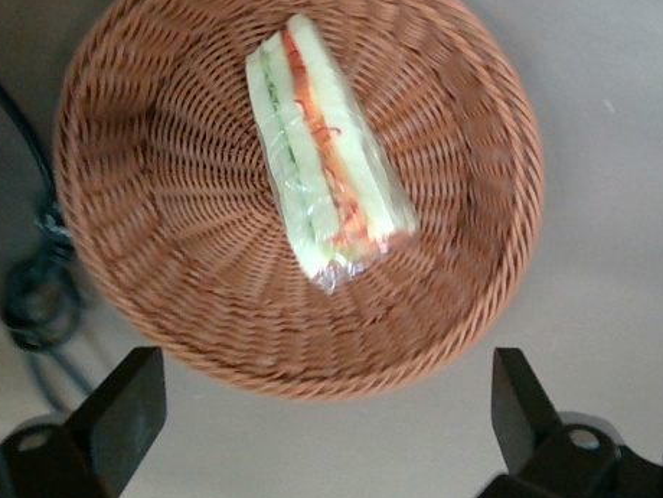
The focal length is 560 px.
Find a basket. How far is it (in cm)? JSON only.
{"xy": [170, 241], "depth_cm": 39.6}
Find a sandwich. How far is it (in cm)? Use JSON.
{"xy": [329, 155], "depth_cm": 27.5}
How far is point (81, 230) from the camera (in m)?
0.352
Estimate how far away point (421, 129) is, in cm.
35.2
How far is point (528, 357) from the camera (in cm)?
42.3
